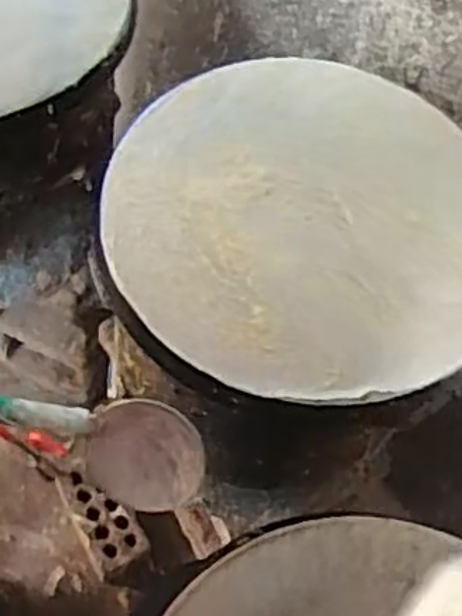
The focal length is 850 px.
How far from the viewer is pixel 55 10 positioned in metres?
0.92

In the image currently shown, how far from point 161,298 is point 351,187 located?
21.5 cm

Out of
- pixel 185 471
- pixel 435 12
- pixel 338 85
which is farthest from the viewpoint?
pixel 435 12

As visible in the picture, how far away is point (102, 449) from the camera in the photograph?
26.54 inches

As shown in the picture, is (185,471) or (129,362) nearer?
(185,471)

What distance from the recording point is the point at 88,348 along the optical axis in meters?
1.37

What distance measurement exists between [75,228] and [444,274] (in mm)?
529

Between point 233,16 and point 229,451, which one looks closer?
point 229,451

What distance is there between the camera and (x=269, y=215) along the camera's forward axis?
31.44 inches

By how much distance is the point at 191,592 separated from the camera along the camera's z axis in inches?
25.10

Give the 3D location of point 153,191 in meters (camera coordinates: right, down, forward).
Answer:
(-0.074, -0.111, 0.807)

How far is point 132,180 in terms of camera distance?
81.4 centimetres

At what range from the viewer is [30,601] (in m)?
1.43

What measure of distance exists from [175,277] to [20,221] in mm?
333

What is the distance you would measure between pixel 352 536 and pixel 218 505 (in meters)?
0.39

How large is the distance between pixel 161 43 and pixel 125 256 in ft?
2.65

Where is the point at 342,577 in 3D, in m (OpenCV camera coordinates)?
(0.082, 0.199, 0.647)

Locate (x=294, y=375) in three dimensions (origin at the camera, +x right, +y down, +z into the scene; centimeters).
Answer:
(5.3, 5.6, 72.4)

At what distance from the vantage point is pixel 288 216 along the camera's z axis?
0.80 m

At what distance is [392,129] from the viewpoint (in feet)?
2.82

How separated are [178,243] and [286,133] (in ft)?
0.54

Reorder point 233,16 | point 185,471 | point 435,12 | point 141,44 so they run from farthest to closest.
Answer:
point 141,44, point 233,16, point 435,12, point 185,471

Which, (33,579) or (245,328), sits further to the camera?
(33,579)
